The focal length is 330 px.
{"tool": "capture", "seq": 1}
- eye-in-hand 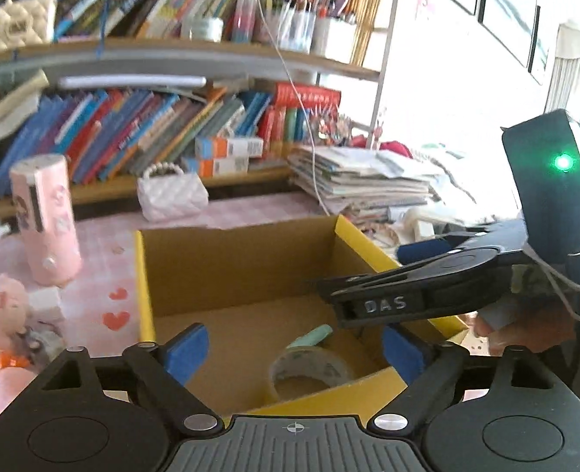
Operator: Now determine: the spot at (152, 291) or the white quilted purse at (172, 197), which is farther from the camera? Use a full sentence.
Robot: Seen from the camera, of the spot at (152, 291) and the white quilted purse at (172, 197) the further one is the white quilted purse at (172, 197).
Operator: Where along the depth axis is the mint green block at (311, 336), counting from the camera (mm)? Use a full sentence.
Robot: In this image, the depth of the mint green block at (311, 336) is roughly 313 mm.
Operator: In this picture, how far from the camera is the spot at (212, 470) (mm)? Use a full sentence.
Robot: In camera coordinates, the spot at (212, 470) has a depth of 44 mm.
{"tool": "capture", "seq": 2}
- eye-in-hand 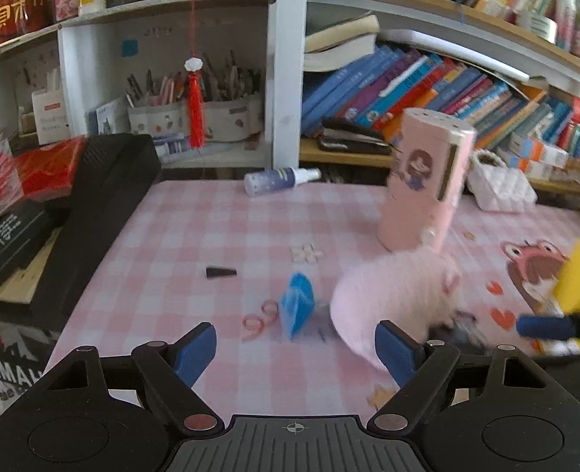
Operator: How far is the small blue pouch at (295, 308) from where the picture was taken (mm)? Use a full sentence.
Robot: Looking through the camera, the small blue pouch at (295, 308) is about 260 mm away.
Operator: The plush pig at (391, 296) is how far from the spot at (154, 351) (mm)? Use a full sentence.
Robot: The distance from the spot at (154, 351) to the plush pig at (391, 296) is 173 mm.
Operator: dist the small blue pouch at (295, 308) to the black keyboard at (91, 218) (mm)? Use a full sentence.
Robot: The straight-line distance between the small blue pouch at (295, 308) and the black keyboard at (91, 218) is 274 mm.
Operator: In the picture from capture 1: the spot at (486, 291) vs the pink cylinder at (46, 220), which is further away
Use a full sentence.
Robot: Comparing the pink cylinder at (46, 220) and the spot at (486, 291), the more distant object is the pink cylinder at (46, 220).
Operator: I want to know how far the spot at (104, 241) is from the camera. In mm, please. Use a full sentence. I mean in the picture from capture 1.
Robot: The estimated depth of the spot at (104, 241) from the camera is 470 mm.
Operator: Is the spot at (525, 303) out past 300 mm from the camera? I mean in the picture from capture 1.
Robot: no
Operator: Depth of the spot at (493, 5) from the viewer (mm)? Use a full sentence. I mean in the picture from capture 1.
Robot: In camera coordinates, the spot at (493, 5) has a depth of 1238 mm.
